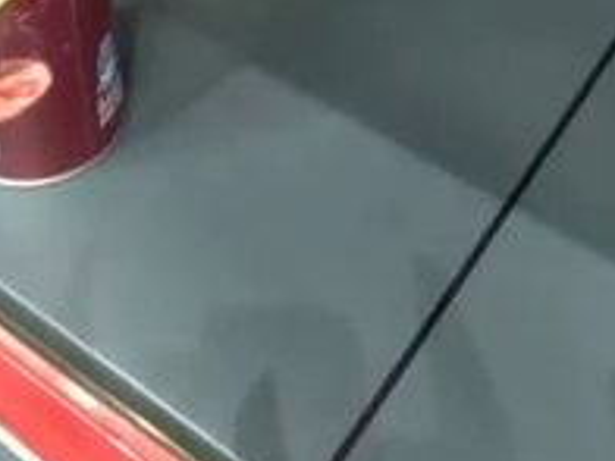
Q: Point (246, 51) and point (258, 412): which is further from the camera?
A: Point (246, 51)
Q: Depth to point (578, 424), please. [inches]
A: About 12.7 inches
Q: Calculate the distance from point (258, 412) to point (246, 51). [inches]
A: About 5.6 inches
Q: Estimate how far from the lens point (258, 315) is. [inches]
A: About 13.0 inches
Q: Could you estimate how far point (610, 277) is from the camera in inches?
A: About 13.7 inches
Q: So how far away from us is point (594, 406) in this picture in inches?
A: About 12.8 inches
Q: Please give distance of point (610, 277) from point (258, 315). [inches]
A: About 4.5 inches
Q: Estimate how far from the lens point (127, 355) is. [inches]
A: About 12.6 inches
